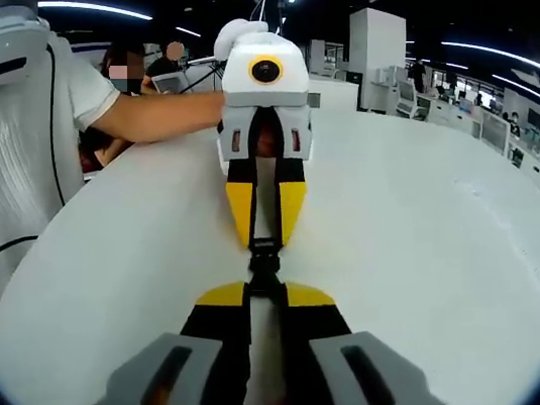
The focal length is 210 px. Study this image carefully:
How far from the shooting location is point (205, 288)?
0.444ft

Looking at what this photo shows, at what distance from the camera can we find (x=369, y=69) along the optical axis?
3514 mm

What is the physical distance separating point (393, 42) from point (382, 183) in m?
5.13

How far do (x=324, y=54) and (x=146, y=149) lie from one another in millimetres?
5881

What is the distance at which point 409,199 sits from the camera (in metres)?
0.21

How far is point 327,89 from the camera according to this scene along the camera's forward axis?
69.74 inches

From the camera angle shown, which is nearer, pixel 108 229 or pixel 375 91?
pixel 108 229

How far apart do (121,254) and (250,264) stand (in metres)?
0.12

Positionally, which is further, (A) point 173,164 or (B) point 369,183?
(A) point 173,164

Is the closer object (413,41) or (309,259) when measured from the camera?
(309,259)

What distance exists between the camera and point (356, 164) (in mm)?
288

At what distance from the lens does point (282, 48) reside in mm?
127

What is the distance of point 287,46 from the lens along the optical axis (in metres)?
0.13

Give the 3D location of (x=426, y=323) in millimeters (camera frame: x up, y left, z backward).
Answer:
(-85, -107, -98)

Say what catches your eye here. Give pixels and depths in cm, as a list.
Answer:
- buckle (264,263): 14.7 cm

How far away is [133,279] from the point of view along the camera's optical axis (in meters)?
0.14

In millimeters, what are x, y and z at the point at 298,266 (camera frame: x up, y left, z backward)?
(-47, -21, -152)

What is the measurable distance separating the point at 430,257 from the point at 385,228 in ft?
0.18
